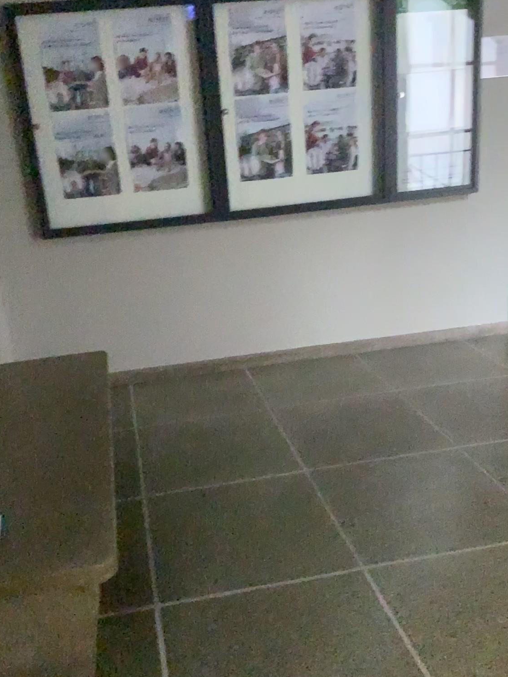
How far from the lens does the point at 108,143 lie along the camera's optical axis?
378cm

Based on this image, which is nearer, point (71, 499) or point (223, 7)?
point (71, 499)

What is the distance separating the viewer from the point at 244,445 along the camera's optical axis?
3281 mm

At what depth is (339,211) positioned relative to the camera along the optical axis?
4154mm

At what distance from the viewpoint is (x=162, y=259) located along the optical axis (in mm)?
4026

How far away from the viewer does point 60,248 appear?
3.89 m

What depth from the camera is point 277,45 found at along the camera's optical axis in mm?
3833

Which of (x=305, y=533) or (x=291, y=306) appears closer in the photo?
(x=305, y=533)

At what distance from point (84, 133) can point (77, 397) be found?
164 cm

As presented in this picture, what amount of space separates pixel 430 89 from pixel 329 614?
3014mm

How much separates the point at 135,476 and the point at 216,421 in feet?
2.05

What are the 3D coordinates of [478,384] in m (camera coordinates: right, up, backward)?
(1.16, -0.24, -3.77)

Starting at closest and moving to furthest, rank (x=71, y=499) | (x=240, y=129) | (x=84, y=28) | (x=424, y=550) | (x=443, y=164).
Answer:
(x=71, y=499), (x=424, y=550), (x=84, y=28), (x=240, y=129), (x=443, y=164)

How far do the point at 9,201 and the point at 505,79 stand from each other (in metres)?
2.82

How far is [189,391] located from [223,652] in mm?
2062

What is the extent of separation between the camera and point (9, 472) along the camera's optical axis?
2.18 meters

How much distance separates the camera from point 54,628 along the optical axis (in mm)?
1873

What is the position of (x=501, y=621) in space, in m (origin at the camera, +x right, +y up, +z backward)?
(0.71, -0.81, -2.07)

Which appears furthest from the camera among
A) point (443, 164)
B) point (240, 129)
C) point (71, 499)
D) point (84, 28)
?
point (443, 164)

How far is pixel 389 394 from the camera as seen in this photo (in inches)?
147

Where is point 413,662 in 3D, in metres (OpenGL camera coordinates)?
(0.43, -0.87, -1.94)

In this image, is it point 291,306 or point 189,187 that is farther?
point 291,306

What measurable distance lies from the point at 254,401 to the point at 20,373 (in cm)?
124
